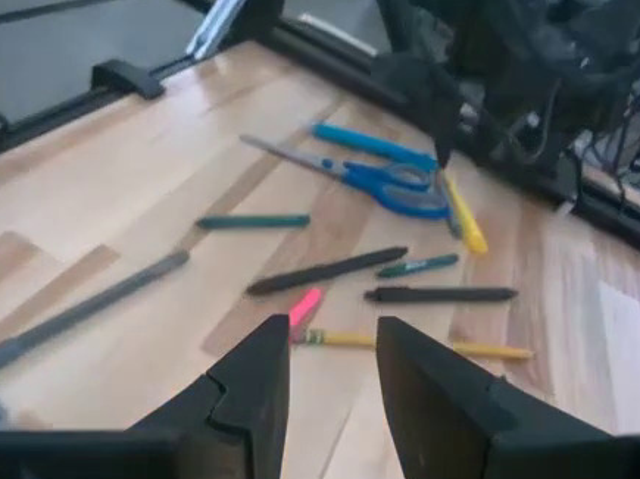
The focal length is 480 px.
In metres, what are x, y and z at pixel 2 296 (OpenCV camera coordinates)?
(-0.164, 0.029, 0.235)

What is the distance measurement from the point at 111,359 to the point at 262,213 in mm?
161

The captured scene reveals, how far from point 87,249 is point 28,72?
1.843 m

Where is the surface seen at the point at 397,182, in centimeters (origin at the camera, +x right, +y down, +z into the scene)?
(7.1, -5.2, 44.6)

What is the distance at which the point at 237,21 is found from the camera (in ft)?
1.765

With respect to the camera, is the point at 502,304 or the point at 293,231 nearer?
the point at 293,231

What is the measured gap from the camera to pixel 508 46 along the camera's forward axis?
36.4 centimetres

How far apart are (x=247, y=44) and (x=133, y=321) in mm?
418

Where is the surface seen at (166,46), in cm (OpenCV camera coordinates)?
(-16.0, -20.2, 49.3)

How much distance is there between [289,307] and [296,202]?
0.364 ft

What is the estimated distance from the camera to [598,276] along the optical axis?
477mm

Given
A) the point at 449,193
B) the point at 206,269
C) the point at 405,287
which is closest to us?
the point at 206,269

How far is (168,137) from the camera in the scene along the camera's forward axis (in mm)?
384

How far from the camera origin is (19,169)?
300mm

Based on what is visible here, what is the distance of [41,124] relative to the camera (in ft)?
1.110

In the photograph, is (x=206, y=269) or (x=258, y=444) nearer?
(x=258, y=444)

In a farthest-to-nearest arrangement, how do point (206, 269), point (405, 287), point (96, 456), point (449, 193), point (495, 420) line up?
point (449, 193)
point (405, 287)
point (206, 269)
point (495, 420)
point (96, 456)

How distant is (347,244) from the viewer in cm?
37.0

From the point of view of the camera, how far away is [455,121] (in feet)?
1.369

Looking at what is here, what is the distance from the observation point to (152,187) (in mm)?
334

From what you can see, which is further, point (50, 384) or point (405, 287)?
point (405, 287)

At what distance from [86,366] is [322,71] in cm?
45.2

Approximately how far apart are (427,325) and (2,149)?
0.313 m
